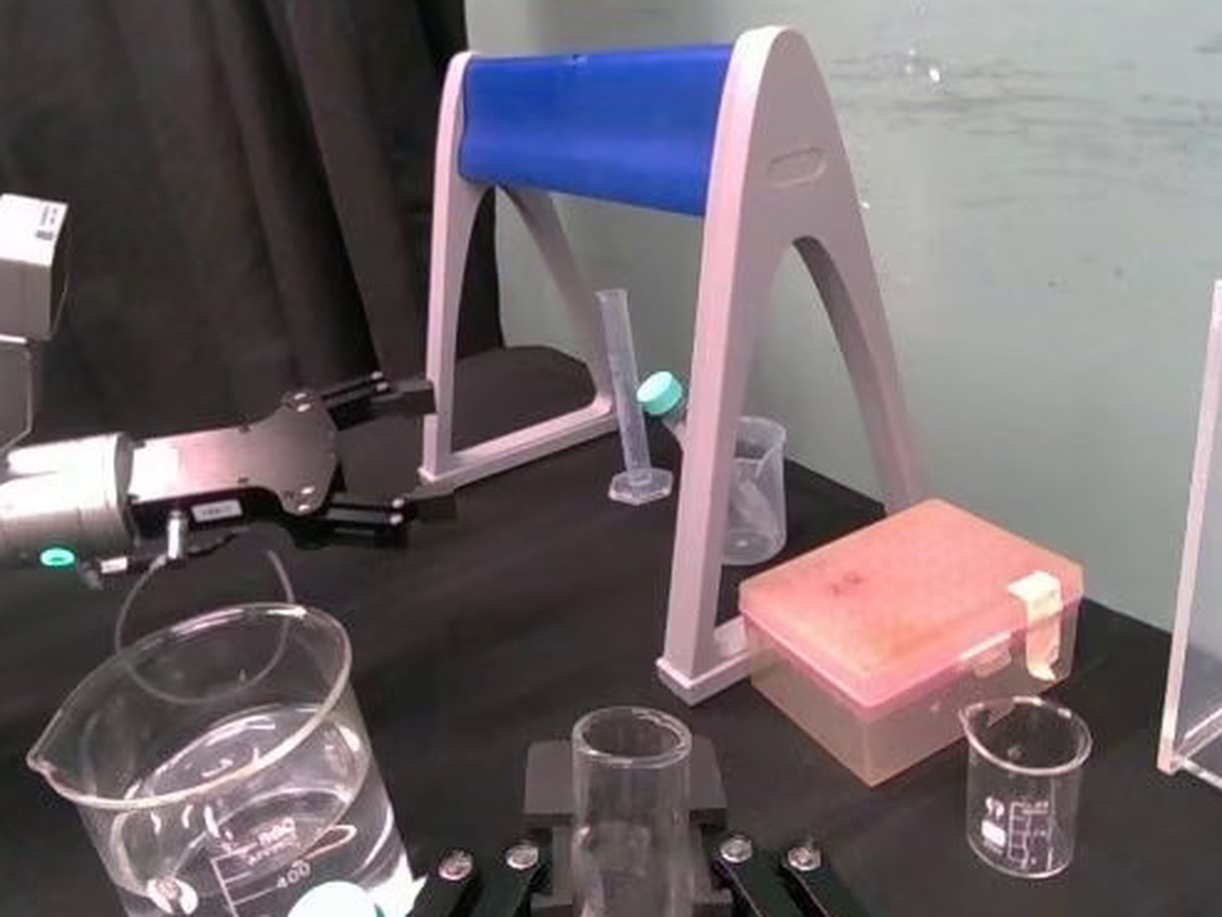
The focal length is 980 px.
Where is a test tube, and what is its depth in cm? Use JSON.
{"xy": [638, 484], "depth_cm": 62.4}
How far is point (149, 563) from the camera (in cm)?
46.5
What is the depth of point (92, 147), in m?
1.15
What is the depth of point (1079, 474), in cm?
75.8
